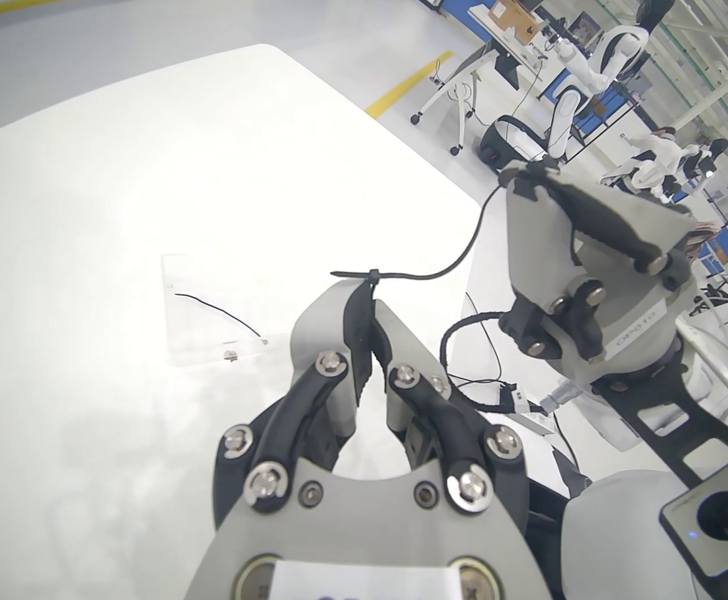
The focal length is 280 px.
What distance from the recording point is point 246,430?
0.075 m

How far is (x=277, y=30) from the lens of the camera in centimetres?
188.9

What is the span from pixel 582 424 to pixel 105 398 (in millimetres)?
2063

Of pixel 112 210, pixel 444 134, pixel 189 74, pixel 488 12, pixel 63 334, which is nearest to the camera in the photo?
pixel 63 334

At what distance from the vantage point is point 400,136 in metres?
1.969

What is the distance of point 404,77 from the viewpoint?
8.028ft

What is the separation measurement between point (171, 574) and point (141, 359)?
0.542 ft

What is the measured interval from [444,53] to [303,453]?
4.519 meters

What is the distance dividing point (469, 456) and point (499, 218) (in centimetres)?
233.5

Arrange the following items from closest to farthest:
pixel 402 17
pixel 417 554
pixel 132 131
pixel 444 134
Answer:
pixel 417 554
pixel 132 131
pixel 444 134
pixel 402 17

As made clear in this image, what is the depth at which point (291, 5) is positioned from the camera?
214.8 cm

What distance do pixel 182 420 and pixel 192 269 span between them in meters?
0.149

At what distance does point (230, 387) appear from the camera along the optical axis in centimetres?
25.6

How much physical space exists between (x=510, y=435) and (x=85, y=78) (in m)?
1.889

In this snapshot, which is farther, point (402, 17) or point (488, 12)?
point (402, 17)

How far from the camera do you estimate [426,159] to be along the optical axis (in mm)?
1986

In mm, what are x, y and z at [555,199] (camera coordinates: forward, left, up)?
(75, -54, 29)

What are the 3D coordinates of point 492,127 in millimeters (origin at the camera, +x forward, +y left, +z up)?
(2168, -1036, 1399)

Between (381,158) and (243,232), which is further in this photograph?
(381,158)

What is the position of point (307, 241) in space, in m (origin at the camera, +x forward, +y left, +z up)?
(0.372, 0.075, 0.079)

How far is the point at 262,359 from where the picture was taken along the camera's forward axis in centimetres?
28.1

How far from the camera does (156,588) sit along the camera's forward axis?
176 mm
